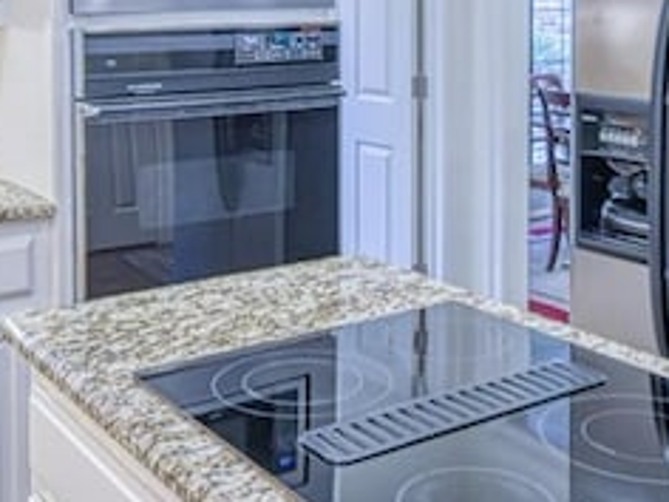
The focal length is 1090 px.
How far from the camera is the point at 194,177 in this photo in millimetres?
2796

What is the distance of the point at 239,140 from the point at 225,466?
5.72ft

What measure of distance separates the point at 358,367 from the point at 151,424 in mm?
364

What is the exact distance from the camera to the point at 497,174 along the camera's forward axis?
13.9ft

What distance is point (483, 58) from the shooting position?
13.7ft

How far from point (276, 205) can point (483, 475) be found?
180 cm

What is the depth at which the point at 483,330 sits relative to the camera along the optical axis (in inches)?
68.7

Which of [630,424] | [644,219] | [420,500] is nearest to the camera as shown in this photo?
[420,500]

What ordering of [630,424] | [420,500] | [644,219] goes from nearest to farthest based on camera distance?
[420,500]
[630,424]
[644,219]

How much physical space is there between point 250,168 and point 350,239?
5.84 ft

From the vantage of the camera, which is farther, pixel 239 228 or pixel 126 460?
pixel 239 228

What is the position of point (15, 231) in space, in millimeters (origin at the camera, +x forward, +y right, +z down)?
(2557, -767, -44)

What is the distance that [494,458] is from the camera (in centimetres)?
130

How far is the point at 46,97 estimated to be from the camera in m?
2.58

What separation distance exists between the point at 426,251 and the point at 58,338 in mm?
2847

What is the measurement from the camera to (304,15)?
9.72 feet

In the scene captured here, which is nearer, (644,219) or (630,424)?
(630,424)

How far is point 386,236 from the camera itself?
4432 millimetres

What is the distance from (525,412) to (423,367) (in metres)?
0.18

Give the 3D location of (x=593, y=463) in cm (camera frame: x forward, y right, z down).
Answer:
(129, 28, 23)

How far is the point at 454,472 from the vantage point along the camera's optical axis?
125cm

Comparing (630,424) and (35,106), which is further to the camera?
(35,106)

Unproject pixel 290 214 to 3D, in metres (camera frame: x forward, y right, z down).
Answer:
(3.02, -0.13, -0.10)
